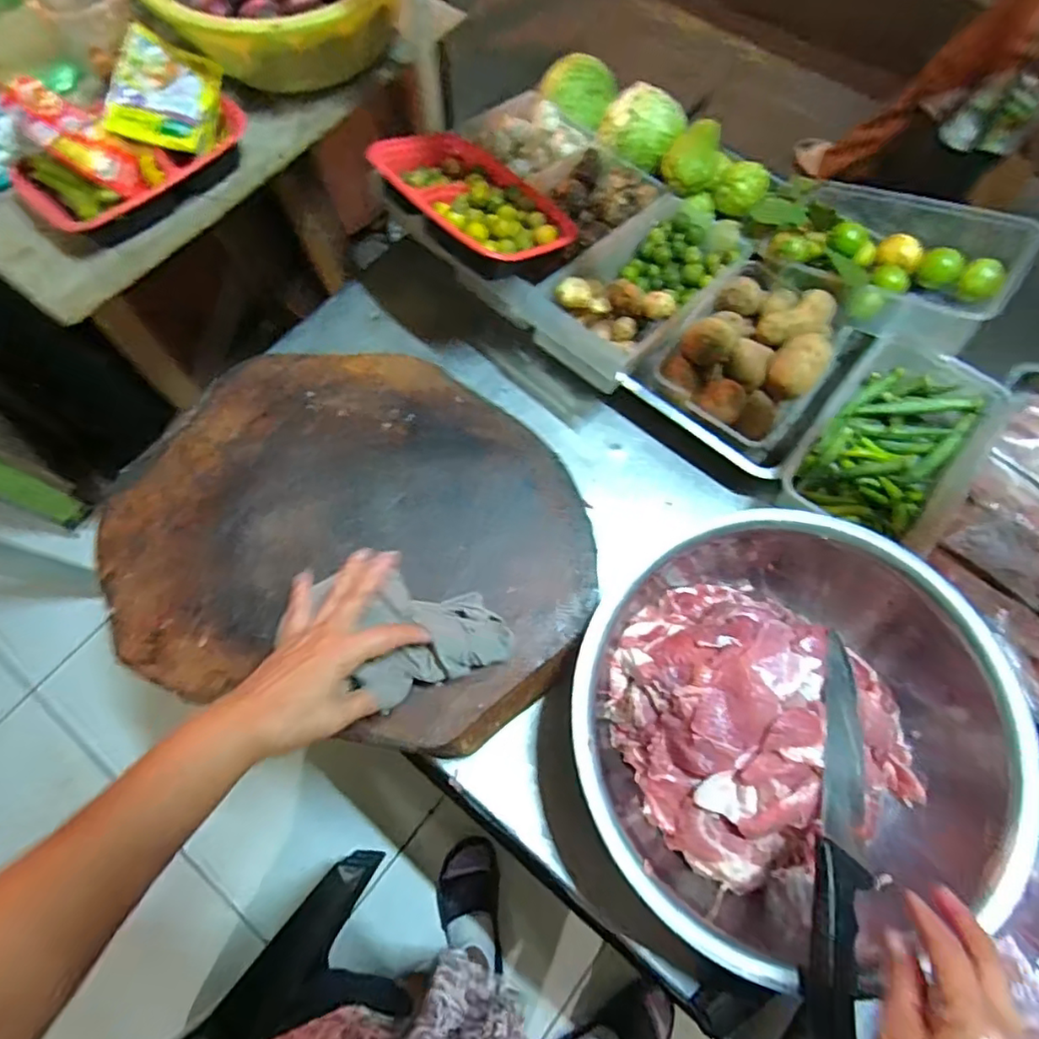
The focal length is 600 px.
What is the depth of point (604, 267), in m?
0.687
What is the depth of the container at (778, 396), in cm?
70.4
